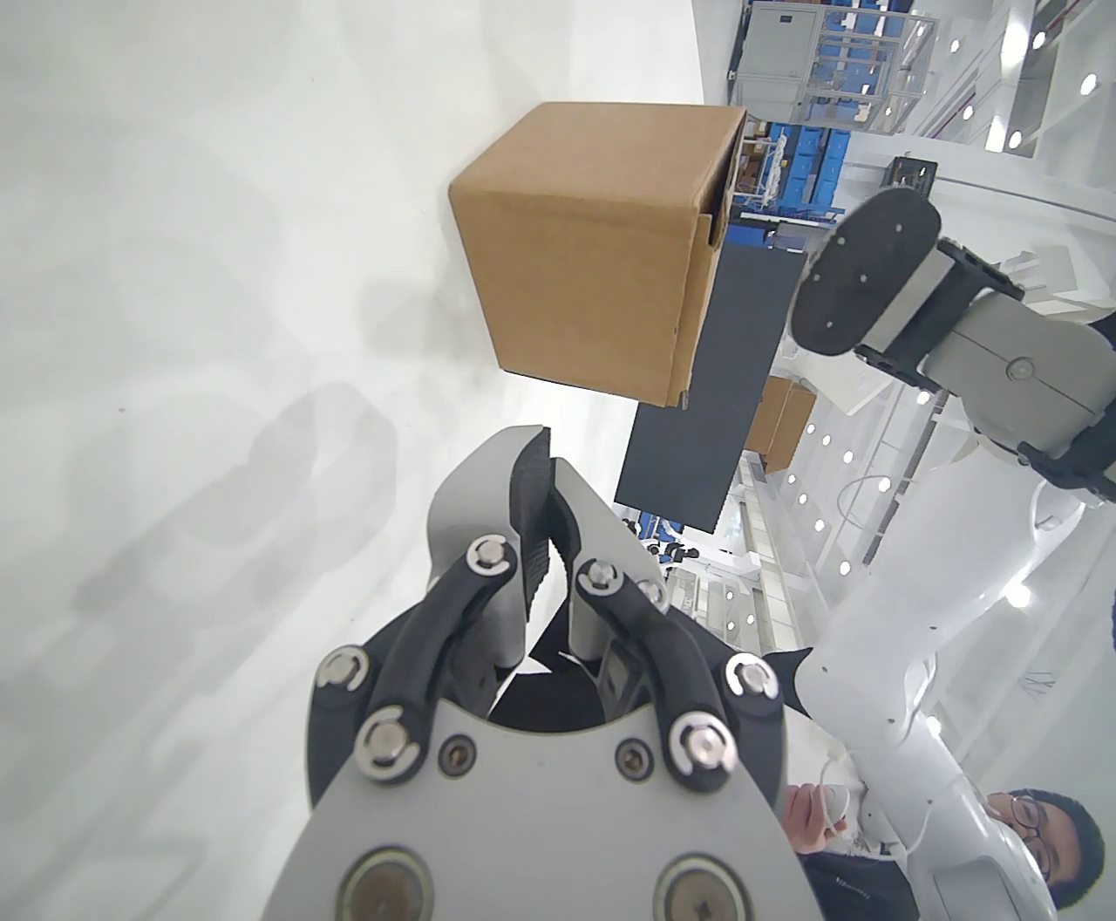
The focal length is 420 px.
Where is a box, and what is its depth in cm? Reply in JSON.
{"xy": [590, 219], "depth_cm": 12.1}
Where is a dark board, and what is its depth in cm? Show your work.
Position in the image: (680, 461)
Edges: (660, 516), (752, 246)
Apparent span = sqrt((752 - 660)^2 + (516 - 246)^2) = 285 px
Physical span ≈ 73.0 cm
Depth = focal length * physical span / apparent span = 420 * 73.0 / 285 = 107.6 cm
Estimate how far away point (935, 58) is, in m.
4.399
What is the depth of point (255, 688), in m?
0.117
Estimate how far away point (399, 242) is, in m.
0.124
